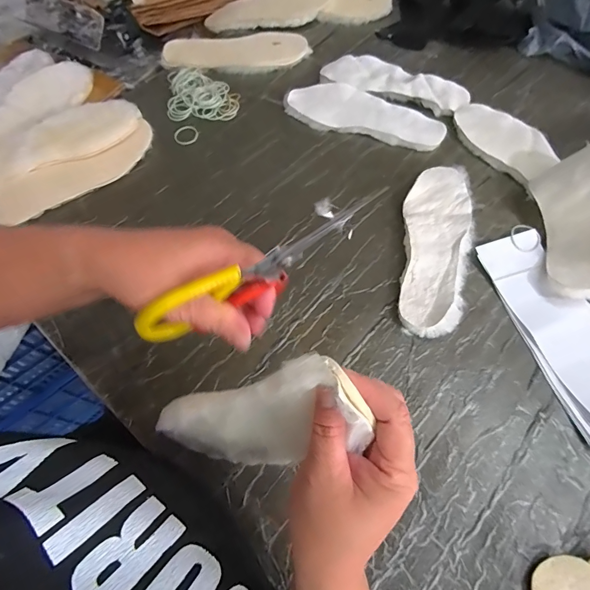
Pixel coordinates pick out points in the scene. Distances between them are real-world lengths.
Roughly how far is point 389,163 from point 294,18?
408mm

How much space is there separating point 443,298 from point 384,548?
28.2cm

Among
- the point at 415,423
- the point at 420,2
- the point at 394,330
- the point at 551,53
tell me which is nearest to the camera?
the point at 415,423

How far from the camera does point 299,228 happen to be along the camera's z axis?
0.561 m

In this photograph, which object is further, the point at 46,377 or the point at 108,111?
the point at 46,377

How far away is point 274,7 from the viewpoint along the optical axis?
0.765 metres

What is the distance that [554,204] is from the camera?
50.1cm

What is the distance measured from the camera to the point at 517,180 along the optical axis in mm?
572

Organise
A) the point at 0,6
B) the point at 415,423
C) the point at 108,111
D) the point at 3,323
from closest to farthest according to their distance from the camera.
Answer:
the point at 3,323, the point at 415,423, the point at 108,111, the point at 0,6

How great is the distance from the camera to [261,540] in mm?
371

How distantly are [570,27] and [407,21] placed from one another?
0.962ft

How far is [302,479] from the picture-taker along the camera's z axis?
220mm

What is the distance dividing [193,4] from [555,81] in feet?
2.390

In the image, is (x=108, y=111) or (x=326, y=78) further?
(x=326, y=78)

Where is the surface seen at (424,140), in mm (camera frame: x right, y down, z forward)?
(211, -252, 614)

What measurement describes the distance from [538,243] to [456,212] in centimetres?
11.5

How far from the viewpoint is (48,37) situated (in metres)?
0.819

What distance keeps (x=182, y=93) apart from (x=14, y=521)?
2.234 ft

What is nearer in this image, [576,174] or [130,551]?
[130,551]

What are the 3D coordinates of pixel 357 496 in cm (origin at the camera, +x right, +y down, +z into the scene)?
(3.5, 11.3, 21.1)

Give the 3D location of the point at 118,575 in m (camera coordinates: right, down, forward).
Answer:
(-0.105, 0.168, 0.225)

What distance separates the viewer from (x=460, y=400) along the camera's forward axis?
43.1 centimetres

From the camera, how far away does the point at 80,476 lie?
0.250 metres
